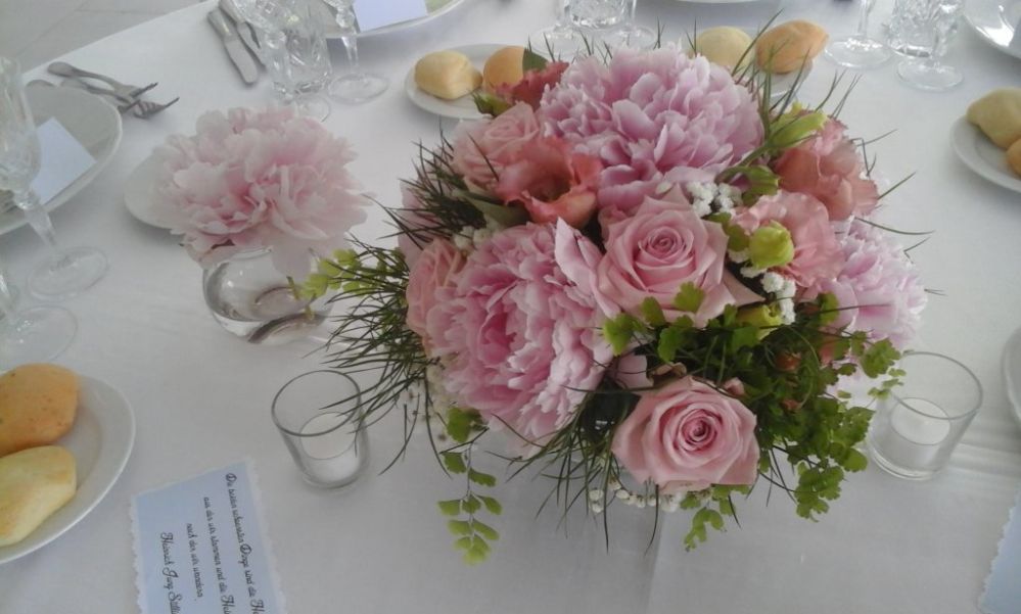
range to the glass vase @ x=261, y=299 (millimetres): 832
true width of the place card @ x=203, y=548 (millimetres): 90
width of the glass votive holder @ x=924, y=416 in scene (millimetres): 54
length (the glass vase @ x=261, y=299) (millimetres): 97
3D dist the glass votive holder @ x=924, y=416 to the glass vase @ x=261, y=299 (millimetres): 483
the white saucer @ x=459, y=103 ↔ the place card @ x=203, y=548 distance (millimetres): 493
